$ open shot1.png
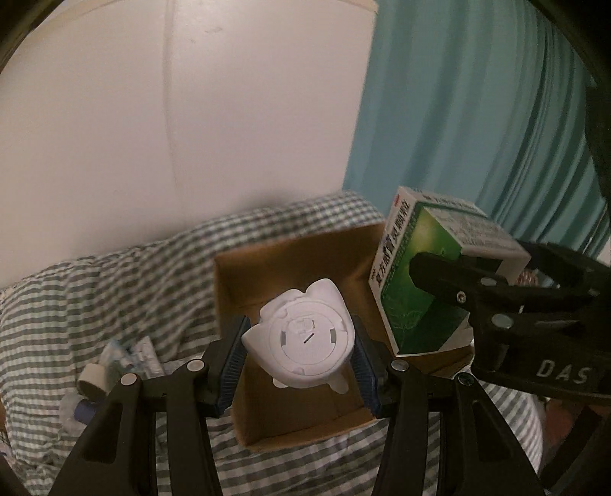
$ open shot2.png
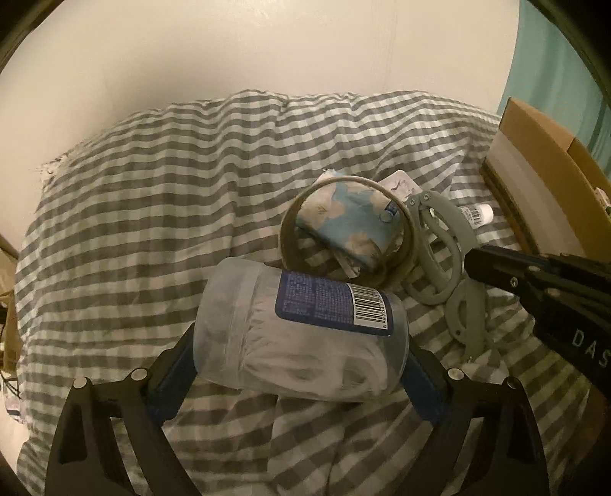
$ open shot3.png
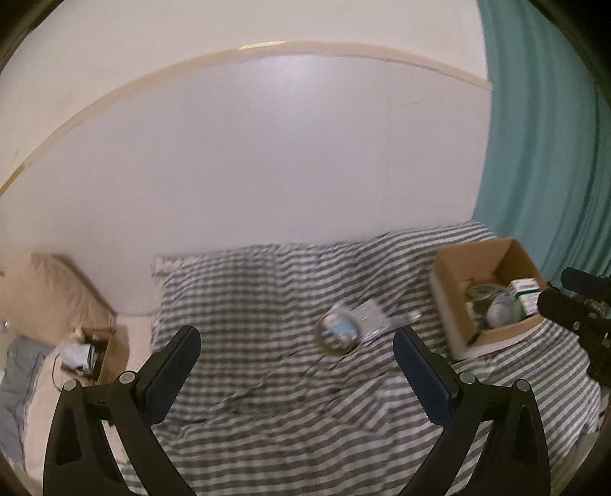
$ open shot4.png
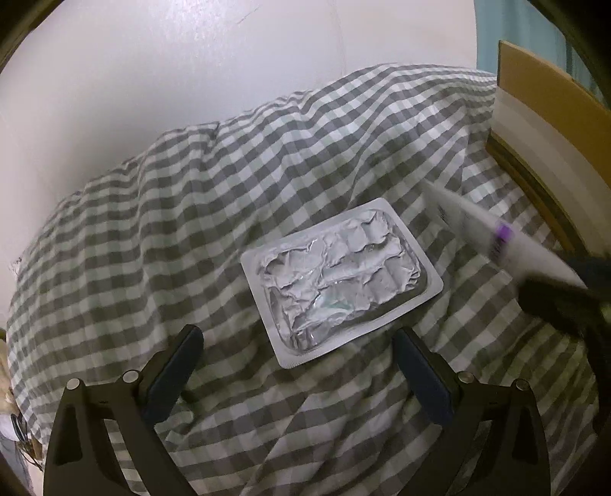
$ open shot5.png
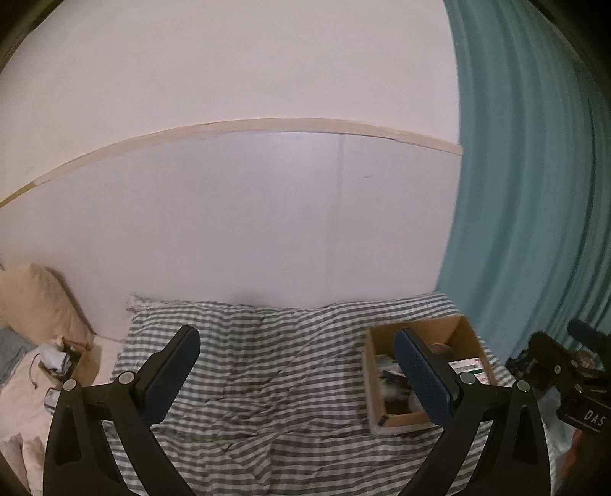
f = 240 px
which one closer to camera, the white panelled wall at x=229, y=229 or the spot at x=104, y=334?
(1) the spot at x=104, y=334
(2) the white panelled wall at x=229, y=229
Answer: (2) the white panelled wall at x=229, y=229
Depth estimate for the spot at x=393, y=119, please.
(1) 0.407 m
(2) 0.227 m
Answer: (1) 0.407 m
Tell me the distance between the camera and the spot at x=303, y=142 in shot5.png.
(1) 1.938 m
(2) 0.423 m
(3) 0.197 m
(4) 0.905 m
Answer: (2) 0.423 m
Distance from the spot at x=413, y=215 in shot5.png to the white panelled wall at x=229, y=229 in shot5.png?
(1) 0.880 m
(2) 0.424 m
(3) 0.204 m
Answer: (2) 0.424 m
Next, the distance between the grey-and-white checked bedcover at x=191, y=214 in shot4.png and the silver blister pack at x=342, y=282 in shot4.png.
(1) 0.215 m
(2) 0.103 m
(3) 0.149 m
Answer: (2) 0.103 m
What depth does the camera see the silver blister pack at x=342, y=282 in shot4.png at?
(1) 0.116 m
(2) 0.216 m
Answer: (1) 0.116 m
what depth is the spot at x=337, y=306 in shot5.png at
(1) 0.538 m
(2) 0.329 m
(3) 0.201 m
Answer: (1) 0.538 m
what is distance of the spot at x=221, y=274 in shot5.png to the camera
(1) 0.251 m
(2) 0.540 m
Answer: (2) 0.540 m
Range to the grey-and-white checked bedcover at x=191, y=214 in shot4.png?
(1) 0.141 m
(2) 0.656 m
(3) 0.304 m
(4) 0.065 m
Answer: (1) 0.141 m
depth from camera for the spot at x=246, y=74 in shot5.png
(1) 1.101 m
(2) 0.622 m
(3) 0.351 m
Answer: (3) 0.351 m
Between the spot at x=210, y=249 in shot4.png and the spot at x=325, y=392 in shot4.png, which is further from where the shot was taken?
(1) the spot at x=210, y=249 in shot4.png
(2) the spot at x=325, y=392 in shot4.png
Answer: (1) the spot at x=210, y=249 in shot4.png
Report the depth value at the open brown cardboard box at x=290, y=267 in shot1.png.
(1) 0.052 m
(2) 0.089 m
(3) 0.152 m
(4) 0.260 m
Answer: (4) 0.260 m
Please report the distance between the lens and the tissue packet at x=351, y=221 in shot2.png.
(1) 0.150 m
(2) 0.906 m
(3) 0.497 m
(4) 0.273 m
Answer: (1) 0.150 m
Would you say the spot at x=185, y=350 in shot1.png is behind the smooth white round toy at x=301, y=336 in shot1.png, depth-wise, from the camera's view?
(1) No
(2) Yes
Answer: (2) Yes
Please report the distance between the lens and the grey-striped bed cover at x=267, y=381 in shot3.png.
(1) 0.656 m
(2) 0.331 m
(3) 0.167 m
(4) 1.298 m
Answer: (2) 0.331 m
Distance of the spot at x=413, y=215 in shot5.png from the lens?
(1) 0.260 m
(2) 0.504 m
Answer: (2) 0.504 m
